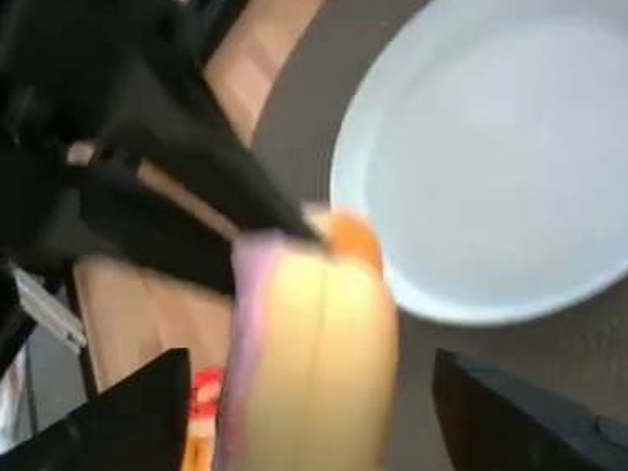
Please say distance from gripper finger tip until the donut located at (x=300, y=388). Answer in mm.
around 21 mm
